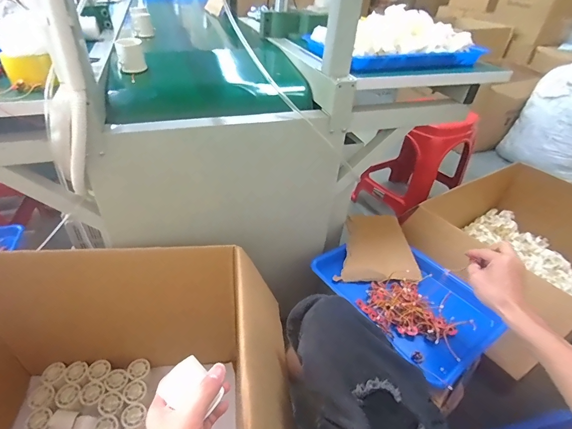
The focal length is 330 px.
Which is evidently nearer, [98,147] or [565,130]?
[98,147]

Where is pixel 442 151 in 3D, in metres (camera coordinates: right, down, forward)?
(0.564, -0.230, 1.269)

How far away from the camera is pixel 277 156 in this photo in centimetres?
76.9

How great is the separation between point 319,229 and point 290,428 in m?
0.429

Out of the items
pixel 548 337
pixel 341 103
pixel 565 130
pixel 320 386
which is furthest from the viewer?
pixel 565 130

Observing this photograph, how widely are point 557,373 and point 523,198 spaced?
3.208 ft

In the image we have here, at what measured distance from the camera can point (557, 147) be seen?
1.793m

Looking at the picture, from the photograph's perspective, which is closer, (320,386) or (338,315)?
(320,386)

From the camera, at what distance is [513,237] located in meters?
1.237

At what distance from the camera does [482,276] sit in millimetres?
557

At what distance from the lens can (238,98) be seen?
2.245 ft

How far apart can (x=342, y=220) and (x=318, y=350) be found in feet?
1.435

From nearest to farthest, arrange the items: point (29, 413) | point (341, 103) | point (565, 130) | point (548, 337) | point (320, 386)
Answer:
point (320, 386) < point (548, 337) < point (341, 103) < point (29, 413) < point (565, 130)

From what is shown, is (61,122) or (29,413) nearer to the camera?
(61,122)

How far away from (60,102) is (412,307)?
2.344ft

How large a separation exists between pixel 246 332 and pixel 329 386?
0.138 meters

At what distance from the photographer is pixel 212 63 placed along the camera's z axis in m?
0.680

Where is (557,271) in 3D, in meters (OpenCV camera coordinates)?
(0.846, 0.181, 1.131)

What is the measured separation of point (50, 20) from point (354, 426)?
0.649m

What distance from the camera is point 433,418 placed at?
0.458 metres

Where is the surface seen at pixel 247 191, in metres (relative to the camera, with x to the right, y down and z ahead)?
(-0.098, -0.058, 0.808)

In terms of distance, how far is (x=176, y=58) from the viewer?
2.176ft

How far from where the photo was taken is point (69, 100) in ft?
1.501
